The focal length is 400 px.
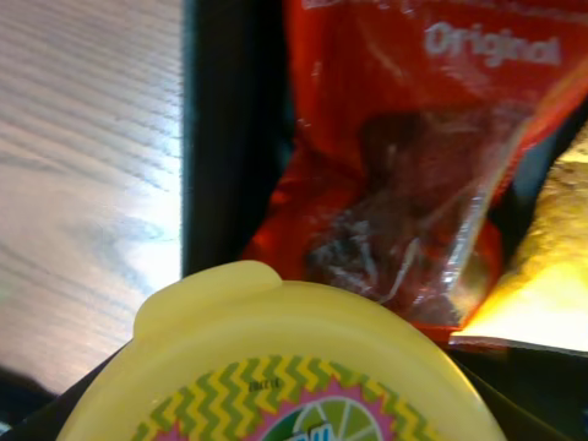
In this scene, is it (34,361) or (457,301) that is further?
(34,361)

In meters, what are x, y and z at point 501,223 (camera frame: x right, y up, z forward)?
(0.073, -0.001, 0.143)

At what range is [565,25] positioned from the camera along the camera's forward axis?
3.59 inches

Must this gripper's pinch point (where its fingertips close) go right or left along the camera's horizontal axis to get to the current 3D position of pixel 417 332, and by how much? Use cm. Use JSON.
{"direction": "right", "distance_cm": 2.6}

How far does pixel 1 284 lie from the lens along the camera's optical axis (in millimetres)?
237

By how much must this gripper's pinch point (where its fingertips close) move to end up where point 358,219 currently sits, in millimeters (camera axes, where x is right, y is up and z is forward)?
(23, 35, 26)

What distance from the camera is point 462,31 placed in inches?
3.49

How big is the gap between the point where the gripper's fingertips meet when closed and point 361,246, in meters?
0.044

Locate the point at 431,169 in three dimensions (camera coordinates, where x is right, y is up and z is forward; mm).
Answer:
(36, 13, 106)

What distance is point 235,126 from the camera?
11.3 cm

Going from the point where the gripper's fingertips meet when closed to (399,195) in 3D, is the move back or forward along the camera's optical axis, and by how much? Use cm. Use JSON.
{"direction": "forward", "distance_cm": 1.9}

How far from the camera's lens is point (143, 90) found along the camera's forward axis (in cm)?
15.9

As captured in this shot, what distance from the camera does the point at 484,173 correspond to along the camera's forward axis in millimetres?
102

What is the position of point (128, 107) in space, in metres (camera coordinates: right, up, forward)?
(-0.070, 0.048, 0.164)

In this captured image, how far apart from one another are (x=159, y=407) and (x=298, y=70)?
3.30 inches

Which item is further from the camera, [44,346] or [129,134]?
[44,346]

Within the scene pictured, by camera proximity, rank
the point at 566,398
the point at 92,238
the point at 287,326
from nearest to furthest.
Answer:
the point at 287,326
the point at 566,398
the point at 92,238

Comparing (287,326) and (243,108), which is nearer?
(287,326)

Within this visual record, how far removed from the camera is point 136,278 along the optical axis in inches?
8.42

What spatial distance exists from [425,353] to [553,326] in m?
0.079

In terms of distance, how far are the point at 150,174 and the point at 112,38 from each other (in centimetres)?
5.8

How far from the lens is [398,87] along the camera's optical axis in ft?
0.315

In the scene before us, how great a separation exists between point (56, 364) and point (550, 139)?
1.024ft

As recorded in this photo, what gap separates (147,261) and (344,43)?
15.6 cm

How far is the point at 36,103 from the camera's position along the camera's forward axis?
0.170 m

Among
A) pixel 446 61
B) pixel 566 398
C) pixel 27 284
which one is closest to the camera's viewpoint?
pixel 446 61

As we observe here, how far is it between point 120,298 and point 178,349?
18.3 centimetres
